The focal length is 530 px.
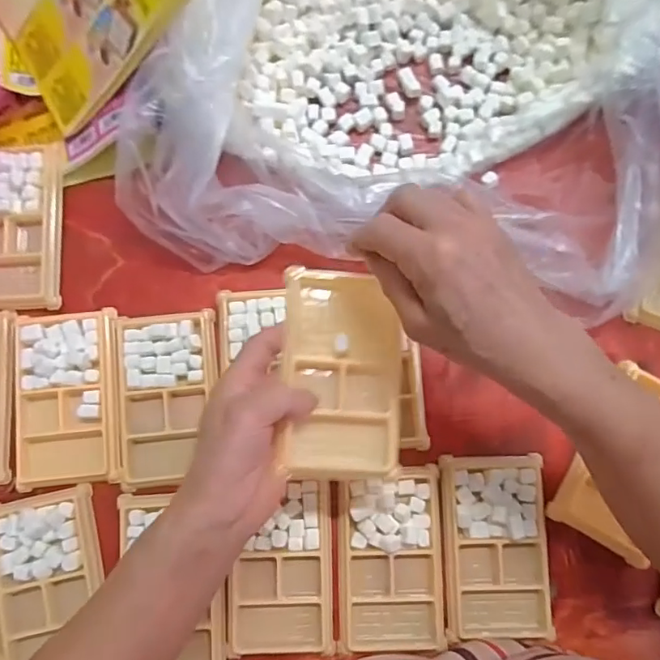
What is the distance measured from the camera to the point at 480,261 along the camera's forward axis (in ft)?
0.896

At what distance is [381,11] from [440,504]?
0.420m

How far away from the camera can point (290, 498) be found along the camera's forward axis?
39.8 centimetres

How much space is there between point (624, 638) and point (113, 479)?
410 millimetres

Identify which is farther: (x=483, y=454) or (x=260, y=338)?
(x=483, y=454)

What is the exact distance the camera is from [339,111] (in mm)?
477

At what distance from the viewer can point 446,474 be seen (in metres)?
0.406

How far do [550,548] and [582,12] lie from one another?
435 mm

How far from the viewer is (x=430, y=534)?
39.2 cm

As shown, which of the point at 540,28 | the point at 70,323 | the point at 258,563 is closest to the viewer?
the point at 258,563

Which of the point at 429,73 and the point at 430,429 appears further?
the point at 429,73

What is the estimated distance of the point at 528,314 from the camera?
0.916 feet

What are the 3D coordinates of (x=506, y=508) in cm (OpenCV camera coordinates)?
(13.5, 13.7, 39.1)

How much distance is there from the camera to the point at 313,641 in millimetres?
373

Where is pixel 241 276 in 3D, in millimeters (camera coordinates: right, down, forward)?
(-73, -43, 450)

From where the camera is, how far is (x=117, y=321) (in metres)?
0.435

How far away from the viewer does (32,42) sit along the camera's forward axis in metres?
0.449

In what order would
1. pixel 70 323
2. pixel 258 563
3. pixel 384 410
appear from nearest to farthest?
pixel 384 410
pixel 258 563
pixel 70 323

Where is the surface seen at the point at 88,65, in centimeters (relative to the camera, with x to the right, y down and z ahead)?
(-18.5, -20.1, 43.1)

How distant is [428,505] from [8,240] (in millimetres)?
400

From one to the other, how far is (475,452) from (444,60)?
34.2 centimetres

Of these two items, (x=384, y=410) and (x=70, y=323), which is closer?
(x=384, y=410)

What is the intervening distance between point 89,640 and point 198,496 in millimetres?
96
